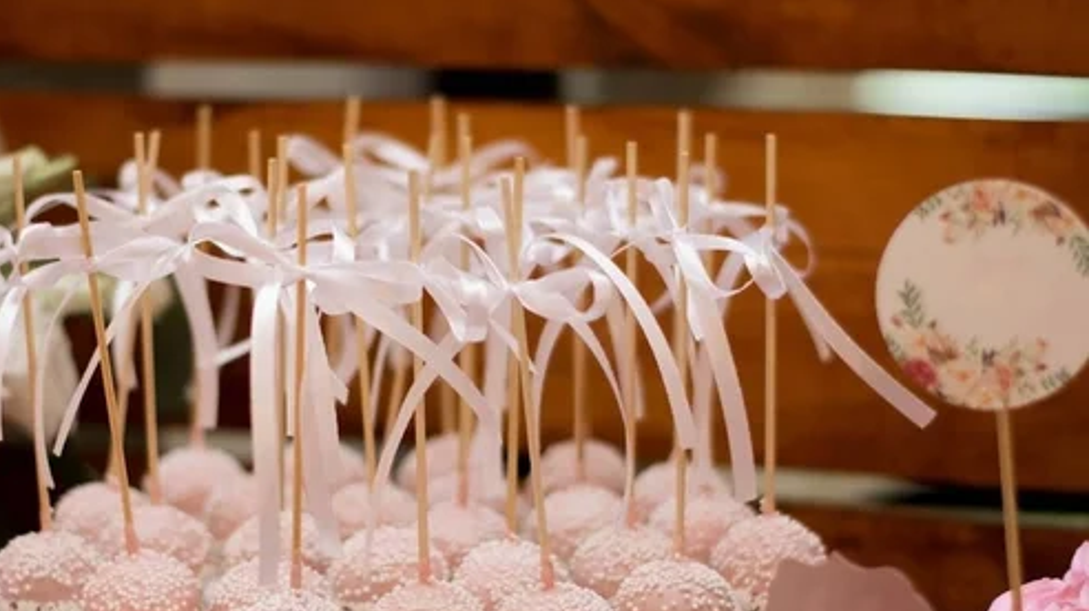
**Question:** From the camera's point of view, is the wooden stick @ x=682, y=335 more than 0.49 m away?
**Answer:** yes

